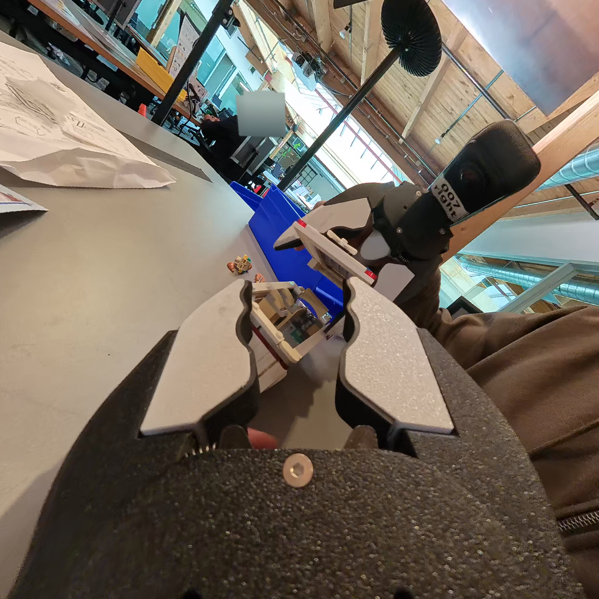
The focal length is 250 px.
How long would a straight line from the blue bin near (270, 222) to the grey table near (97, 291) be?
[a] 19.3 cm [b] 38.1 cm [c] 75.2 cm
[b] 38.1 cm

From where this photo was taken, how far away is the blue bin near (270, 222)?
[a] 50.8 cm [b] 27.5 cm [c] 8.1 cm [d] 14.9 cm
[a] 50.8 cm

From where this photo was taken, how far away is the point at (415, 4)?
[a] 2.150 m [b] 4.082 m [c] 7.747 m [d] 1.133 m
[d] 1.133 m

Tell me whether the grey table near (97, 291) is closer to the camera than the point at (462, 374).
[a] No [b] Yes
[a] No

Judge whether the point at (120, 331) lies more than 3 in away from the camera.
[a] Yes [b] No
[a] Yes

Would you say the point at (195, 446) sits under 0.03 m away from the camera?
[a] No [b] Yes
[a] No

